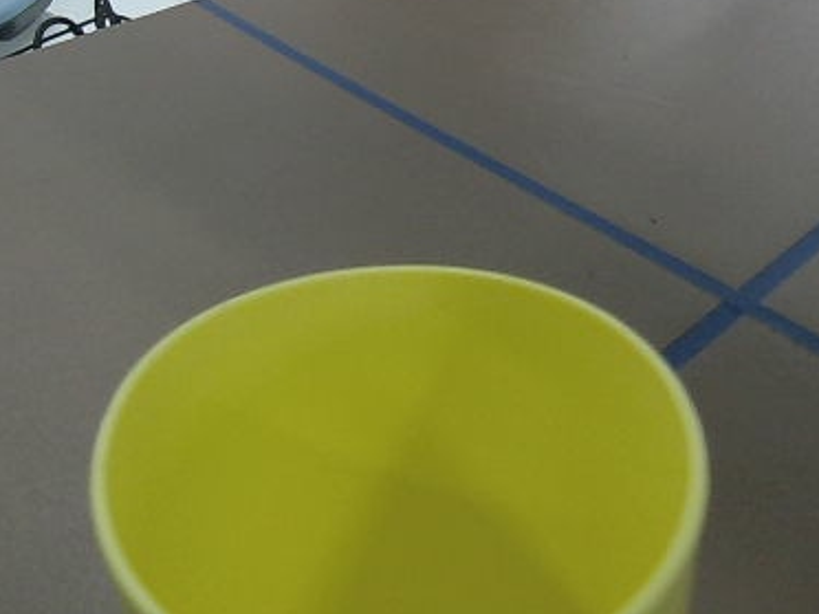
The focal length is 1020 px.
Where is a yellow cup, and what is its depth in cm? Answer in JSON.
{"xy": [373, 478], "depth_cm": 15.9}
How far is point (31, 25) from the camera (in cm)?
87.0
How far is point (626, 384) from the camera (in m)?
0.138
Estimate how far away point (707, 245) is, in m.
0.467
